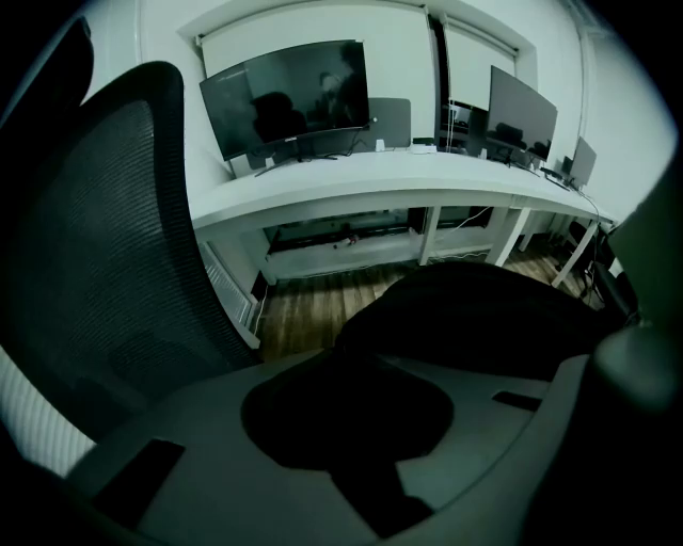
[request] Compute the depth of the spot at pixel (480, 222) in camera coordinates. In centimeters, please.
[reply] 138.9
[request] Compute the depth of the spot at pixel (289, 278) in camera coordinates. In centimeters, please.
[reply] 131.9
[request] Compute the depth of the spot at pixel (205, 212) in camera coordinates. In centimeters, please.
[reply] 30.2
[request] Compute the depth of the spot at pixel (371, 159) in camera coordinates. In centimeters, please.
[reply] 48.6
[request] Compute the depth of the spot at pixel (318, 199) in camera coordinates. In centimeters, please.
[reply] 30.1
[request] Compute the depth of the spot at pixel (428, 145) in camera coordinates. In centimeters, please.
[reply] 62.3
